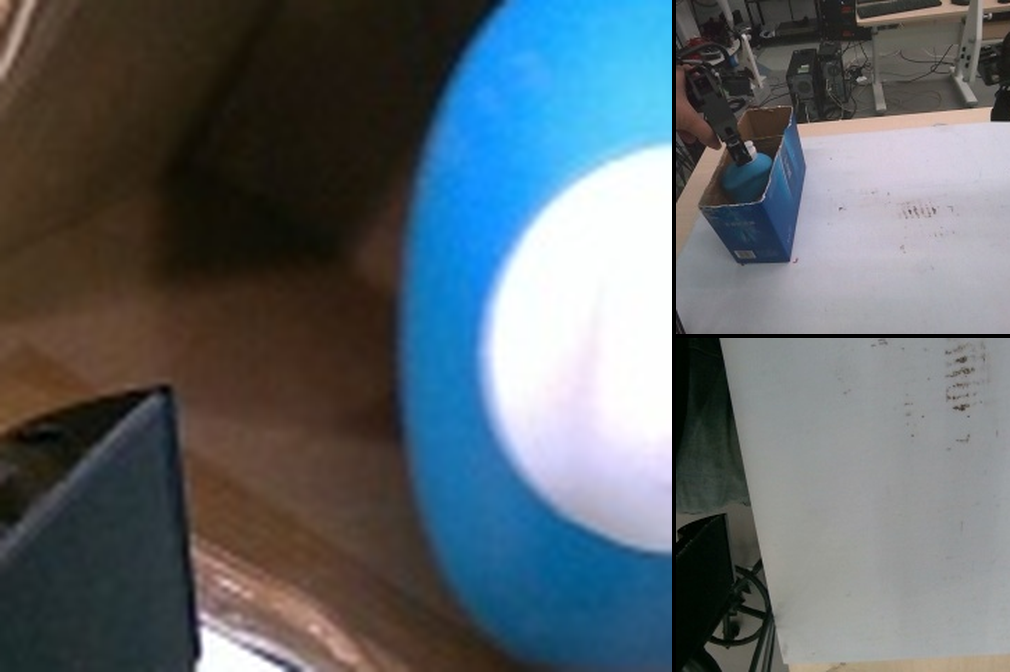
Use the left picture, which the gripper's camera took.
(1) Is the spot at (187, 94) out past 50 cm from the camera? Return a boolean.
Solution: false
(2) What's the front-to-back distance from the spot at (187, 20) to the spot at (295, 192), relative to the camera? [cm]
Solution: 9.3 cm
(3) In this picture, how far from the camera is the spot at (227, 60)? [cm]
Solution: 25.7 cm
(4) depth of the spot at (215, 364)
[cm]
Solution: 19.6 cm
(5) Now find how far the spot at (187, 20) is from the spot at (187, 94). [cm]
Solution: 3.7 cm
